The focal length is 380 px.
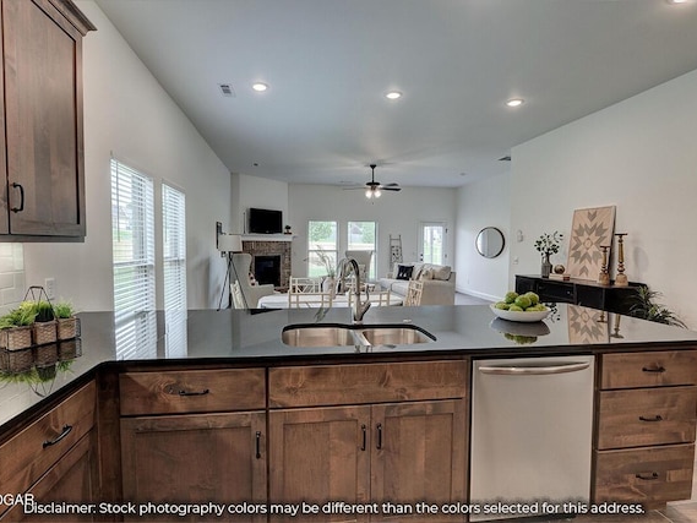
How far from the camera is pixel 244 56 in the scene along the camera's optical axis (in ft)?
10.2

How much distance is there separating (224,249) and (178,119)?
2405 millimetres

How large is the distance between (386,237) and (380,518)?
9.03 meters

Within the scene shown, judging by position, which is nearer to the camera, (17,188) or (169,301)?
(17,188)

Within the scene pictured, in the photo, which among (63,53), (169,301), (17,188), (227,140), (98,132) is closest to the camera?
(17,188)

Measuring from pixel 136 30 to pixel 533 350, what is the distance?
328 centimetres

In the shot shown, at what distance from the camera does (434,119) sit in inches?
188

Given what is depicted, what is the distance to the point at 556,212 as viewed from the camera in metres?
5.30

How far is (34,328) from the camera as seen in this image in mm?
1468

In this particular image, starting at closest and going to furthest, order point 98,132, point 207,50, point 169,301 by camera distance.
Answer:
point 98,132, point 207,50, point 169,301

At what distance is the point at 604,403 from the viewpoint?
1.73 m

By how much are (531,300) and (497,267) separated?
7.00m

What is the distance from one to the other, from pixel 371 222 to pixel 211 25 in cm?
788

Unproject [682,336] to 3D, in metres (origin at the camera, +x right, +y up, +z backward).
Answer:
(1.57, -0.35, -1.84)

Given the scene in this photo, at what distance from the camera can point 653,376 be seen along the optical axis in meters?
1.76

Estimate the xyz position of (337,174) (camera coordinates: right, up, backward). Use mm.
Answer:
(-260, 1946, -8426)

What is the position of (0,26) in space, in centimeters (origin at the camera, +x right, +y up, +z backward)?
(-116, 78, -121)

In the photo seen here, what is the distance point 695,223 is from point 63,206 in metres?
4.83

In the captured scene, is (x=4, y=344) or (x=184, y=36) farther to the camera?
(x=184, y=36)

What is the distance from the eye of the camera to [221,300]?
23.2 ft

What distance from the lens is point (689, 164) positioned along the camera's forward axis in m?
3.64

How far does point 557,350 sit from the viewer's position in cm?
166

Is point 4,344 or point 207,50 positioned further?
point 207,50
